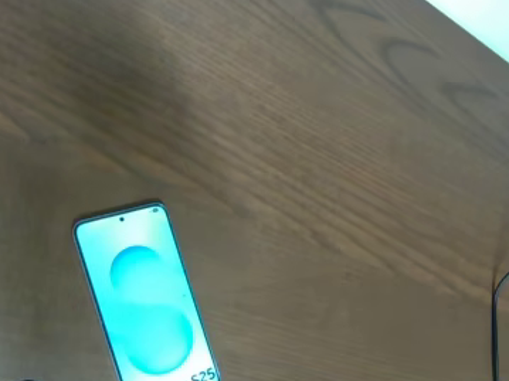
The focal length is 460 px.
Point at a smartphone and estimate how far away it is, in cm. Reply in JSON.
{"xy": [166, 366], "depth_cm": 32.6}
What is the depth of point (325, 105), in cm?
45.3
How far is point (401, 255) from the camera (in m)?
0.474
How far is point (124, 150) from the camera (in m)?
0.346
